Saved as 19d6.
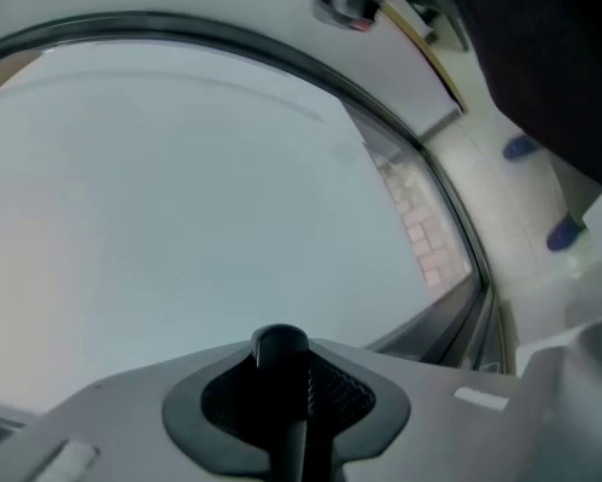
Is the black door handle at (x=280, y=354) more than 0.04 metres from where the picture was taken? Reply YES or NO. YES
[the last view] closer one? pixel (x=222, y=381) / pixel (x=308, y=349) Pixel (x=222, y=381) is in front.
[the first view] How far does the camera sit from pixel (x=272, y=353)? About 0.08 metres.
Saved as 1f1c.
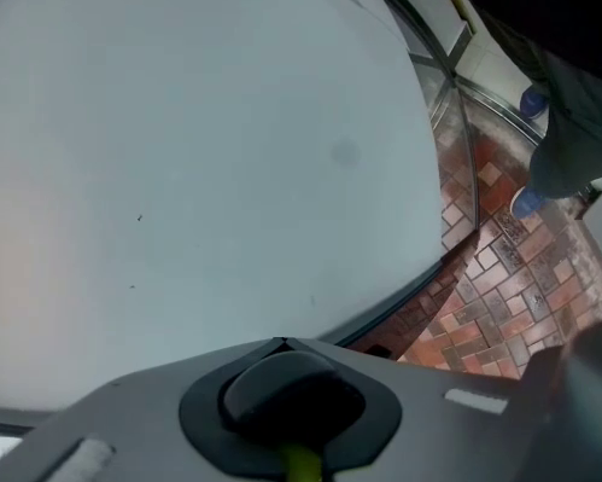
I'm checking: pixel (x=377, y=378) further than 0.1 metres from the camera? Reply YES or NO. NO
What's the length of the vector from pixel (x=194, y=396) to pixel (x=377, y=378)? Somewhere around 0.07 metres.
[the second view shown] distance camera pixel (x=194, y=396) It's 0.05 metres away.
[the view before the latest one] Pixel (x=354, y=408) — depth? Pixel (x=354, y=408) sits about 0.06 metres away.
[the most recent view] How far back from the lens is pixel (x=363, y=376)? Roughly 0.06 metres from the viewpoint.
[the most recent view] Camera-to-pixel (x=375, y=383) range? Its depth is about 0.06 metres.
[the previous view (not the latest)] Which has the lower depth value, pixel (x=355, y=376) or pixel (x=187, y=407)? Pixel (x=187, y=407), by the look of it.
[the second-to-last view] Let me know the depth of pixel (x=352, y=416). The depth is 0.06 metres.
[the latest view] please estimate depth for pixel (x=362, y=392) That's 0.06 metres.
